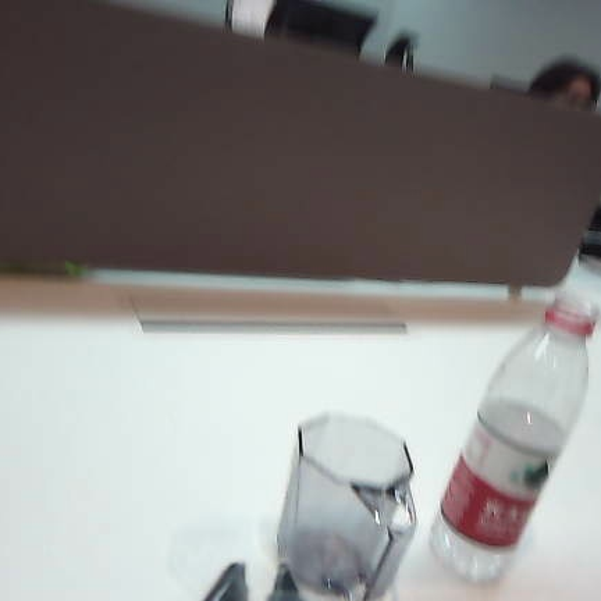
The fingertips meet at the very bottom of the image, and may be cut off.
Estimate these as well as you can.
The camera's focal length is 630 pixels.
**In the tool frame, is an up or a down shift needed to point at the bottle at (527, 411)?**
down

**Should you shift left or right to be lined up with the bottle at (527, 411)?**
right

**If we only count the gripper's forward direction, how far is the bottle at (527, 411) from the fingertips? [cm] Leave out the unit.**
27.9

